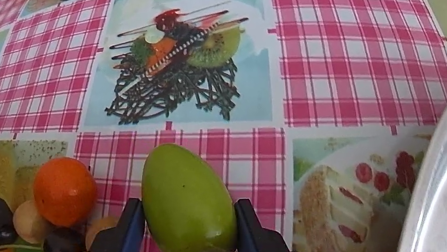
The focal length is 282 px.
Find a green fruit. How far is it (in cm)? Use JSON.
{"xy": [189, 208], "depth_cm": 9.8}
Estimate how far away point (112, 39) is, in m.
0.192
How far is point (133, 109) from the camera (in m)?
0.165
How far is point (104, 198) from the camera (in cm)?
15.0
